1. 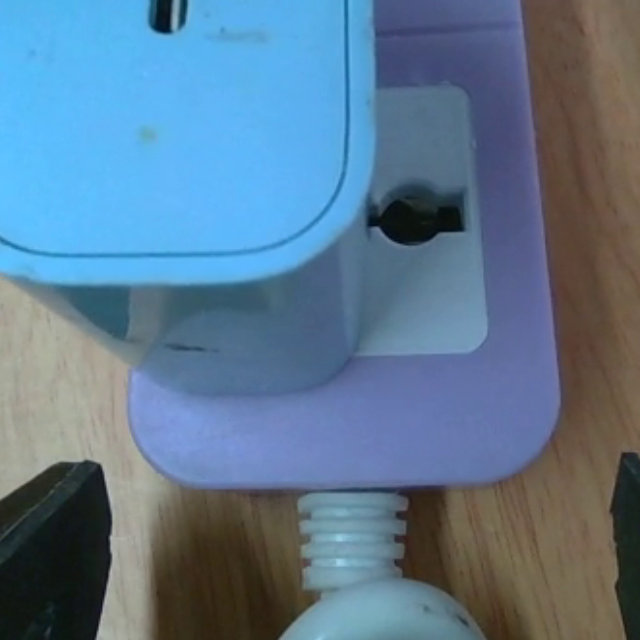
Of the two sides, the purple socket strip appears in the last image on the right.
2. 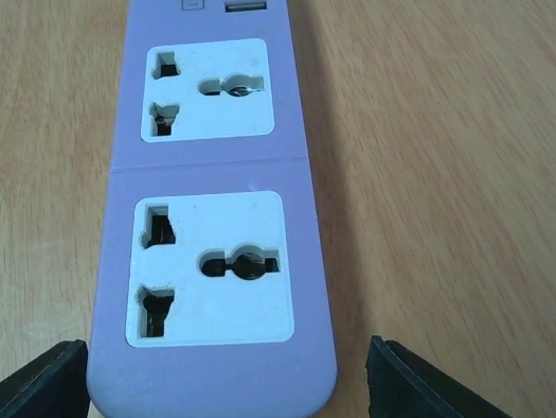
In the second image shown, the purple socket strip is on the left.
